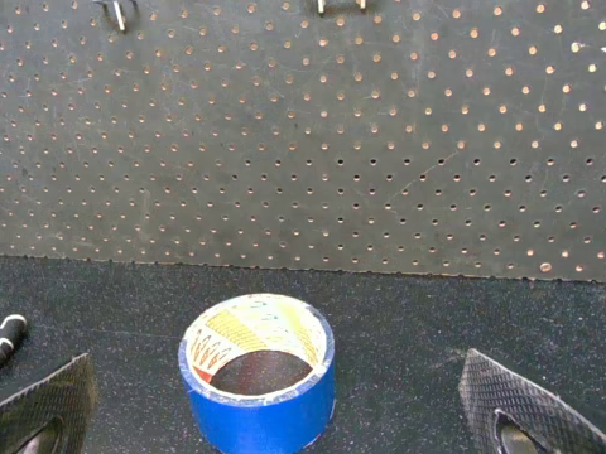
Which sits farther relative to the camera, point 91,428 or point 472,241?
point 472,241

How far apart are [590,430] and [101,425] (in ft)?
0.89

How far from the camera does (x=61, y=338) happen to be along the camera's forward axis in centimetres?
31.9

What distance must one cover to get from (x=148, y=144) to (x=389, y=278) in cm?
24.0

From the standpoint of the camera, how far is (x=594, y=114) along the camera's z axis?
0.30m

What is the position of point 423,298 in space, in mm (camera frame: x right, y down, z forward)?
(98, 58, 343)

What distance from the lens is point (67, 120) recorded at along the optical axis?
352 millimetres

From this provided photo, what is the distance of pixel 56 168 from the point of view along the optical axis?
1.226 feet

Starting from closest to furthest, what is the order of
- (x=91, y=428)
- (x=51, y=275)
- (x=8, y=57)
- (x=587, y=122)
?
(x=91, y=428), (x=587, y=122), (x=8, y=57), (x=51, y=275)

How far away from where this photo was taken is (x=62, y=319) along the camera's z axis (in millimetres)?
338

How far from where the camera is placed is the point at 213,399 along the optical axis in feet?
0.68

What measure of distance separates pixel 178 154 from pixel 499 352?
0.29 meters

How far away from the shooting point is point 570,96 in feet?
0.96

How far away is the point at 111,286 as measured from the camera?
14.75 inches

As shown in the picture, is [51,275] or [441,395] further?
[51,275]

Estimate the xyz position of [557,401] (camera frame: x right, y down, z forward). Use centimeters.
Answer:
(4.4, 3.0, 7.4)

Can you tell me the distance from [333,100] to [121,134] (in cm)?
18.5

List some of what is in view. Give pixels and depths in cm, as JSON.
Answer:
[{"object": "tape roll", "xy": [255, 370], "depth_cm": 28.6}]
